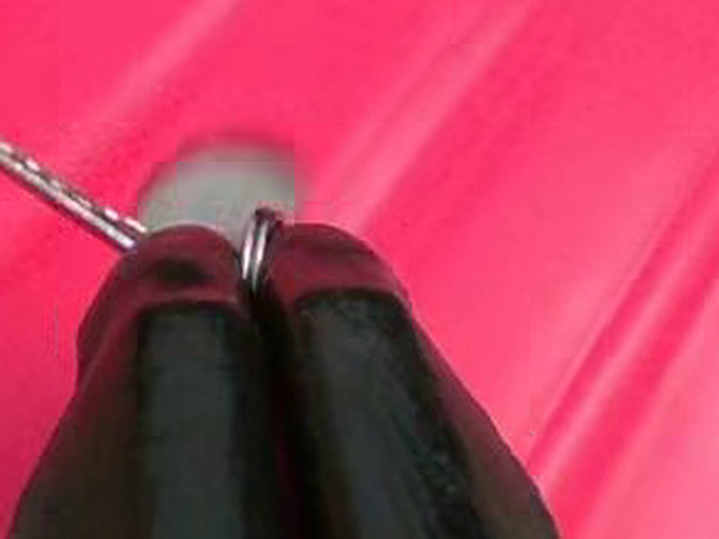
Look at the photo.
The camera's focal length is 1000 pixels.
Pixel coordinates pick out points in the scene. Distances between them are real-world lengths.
How far would I have to move to get from point [423, 383] to point [307, 449] in a straight line?

10 millimeters

How far would I have to move to get from point [619, 62] to point [121, 18] in a straight line?

91 millimeters

How far would I have to move to get from point [440, 280] to point [516, 99] in a straight line?

40 millimeters

What distance separates point [307, 449] from the camera?

64 millimeters

Is point [619, 62] further back in the scene than point [423, 383]?

Yes

What's the z-distance of point [440, 280] from the camera?

158 millimeters

